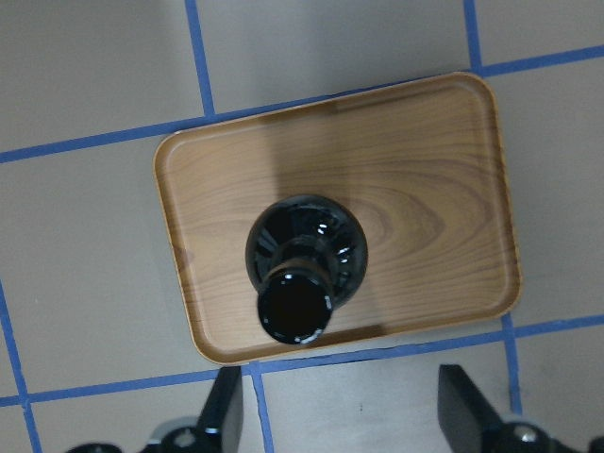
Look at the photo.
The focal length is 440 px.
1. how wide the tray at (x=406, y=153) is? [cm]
It's about 31.3 cm across.
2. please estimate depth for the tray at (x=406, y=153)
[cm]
39.5 cm, roughly.
